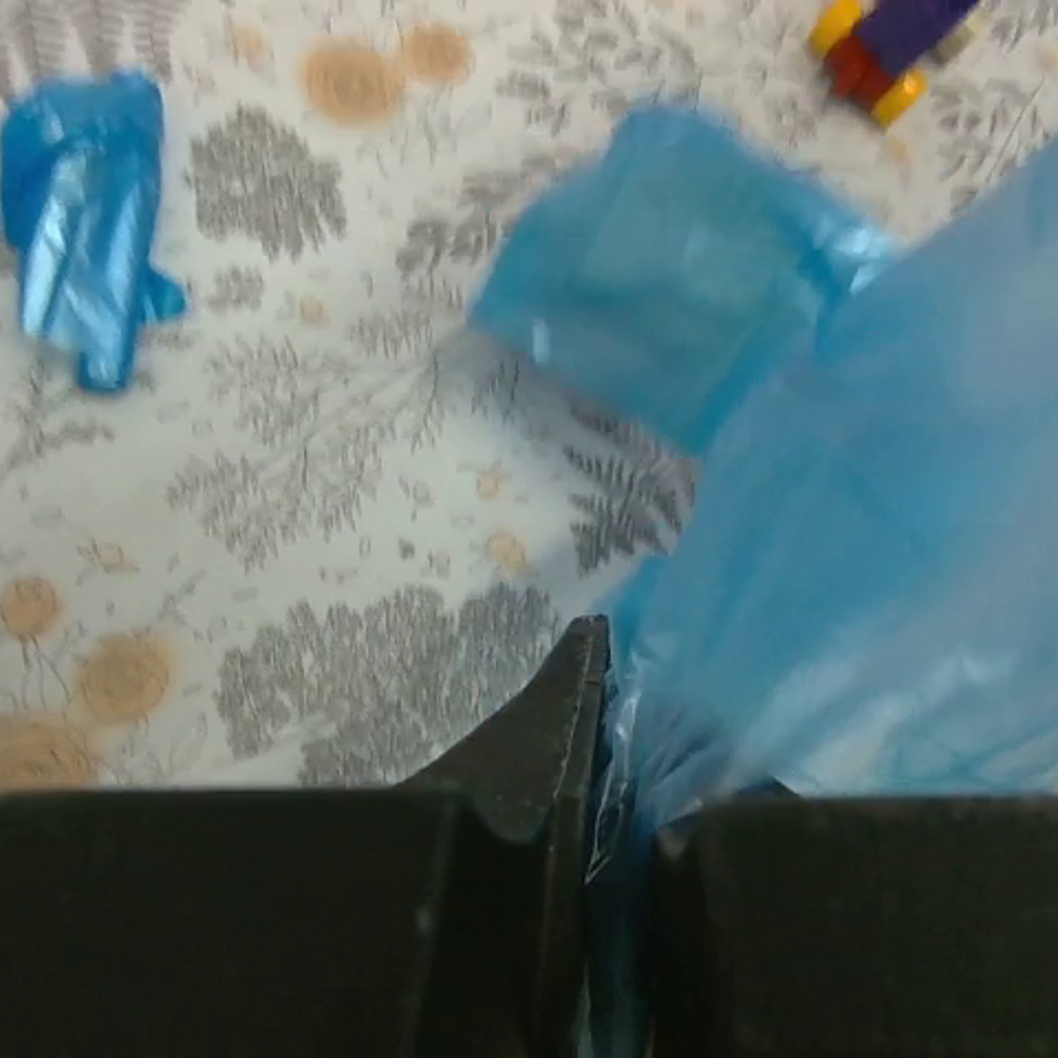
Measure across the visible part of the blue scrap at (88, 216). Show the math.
Real size ≈ 10.5 cm
Opposite edges: (71, 79), (110, 390)
Size in the image = √((110 - 71)² + (390 - 79)²) = 313 px
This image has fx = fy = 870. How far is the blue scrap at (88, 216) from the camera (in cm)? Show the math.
Depth = focal length · real size / size in the image = 870 · 10.5 / 313 = 29.2 cm
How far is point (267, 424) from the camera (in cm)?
32.5
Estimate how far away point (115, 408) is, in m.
0.309
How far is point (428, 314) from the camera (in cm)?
35.3
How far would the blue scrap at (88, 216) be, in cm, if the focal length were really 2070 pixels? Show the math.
Depth = focal length · real size / size in the image = 2070 · 10.5 / 313 = 69.4 cm
